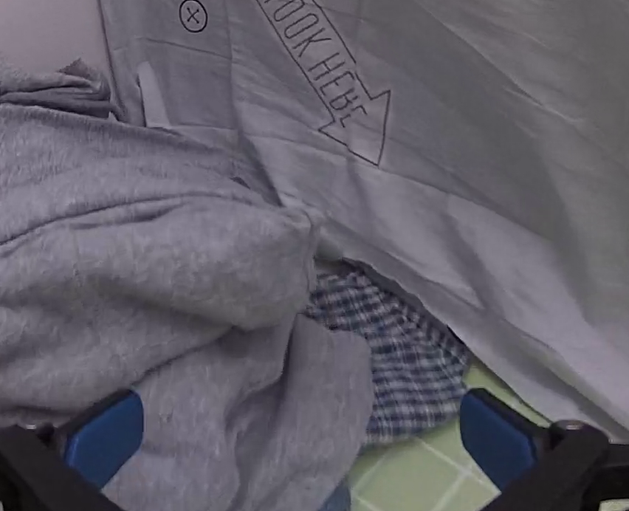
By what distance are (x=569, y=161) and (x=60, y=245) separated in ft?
0.696

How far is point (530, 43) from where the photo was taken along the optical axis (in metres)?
0.210

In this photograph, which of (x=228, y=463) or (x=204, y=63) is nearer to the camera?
(x=228, y=463)

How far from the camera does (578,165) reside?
22.1 centimetres

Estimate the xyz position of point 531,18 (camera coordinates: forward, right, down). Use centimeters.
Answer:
(20.3, 9.1, -9.9)

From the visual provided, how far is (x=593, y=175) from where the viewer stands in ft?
0.716

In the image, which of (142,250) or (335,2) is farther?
(335,2)

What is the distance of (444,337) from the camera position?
31.4 cm

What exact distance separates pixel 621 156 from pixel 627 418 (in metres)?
0.138

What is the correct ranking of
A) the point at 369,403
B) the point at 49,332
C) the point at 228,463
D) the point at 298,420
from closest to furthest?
the point at 49,332 → the point at 228,463 → the point at 298,420 → the point at 369,403

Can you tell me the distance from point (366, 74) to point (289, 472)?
207mm

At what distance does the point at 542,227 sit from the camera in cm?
25.3

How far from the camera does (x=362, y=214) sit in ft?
1.131

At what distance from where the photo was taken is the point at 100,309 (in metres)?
0.190

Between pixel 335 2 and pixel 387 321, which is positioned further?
pixel 387 321

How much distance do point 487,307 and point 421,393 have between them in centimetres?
6.0

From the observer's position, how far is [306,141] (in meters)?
0.354

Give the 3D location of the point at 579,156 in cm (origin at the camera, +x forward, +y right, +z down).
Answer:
(21.9, 11.6, -4.3)

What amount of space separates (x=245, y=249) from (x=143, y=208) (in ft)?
0.157

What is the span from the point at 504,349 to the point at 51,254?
9.06 inches

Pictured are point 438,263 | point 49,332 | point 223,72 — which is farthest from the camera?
point 223,72

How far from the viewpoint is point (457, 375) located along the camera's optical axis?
0.305m

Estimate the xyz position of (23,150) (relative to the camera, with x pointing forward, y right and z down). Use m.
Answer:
(0.257, -0.152, -0.056)
